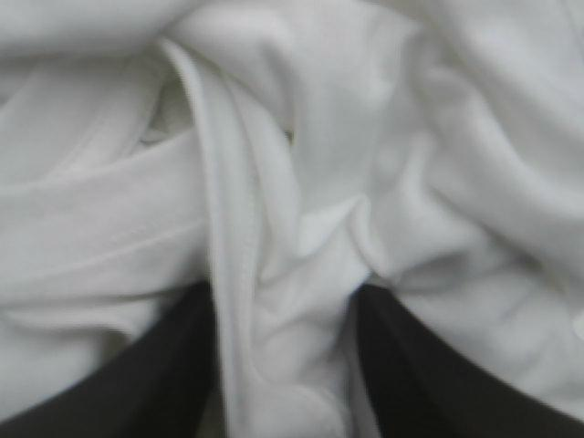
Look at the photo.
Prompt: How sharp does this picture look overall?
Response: Soft and rather blurry

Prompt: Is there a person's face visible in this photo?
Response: No

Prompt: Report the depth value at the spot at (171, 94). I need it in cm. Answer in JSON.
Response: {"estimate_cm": 11.3}

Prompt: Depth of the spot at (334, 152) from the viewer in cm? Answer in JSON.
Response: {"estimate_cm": 11.1}

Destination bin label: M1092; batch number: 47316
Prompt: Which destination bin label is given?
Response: M1092

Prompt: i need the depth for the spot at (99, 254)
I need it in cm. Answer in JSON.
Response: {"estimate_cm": 10.2}

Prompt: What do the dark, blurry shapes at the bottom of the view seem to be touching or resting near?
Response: Crumpled white fabric

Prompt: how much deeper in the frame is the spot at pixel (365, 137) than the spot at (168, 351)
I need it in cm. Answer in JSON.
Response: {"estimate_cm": 3.0}

